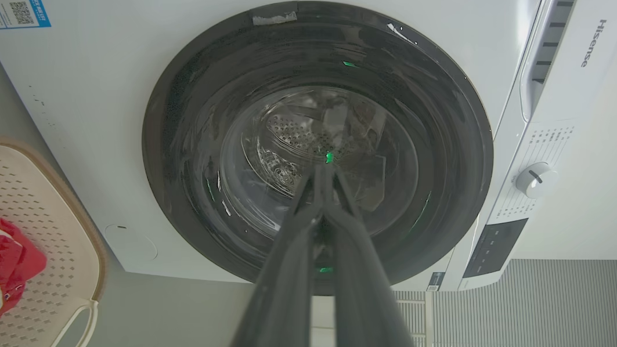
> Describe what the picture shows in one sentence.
A gripper points at the closed round door of a white front-loading Hisense washing machine, with a beige basket holding something red at the left.
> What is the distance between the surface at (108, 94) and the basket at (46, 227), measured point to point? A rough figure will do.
219 millimeters.
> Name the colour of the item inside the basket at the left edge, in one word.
Red
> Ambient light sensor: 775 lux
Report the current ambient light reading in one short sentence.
The ambient light reading is 775 lux.
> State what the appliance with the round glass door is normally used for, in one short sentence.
It is normally used for washing clothes.
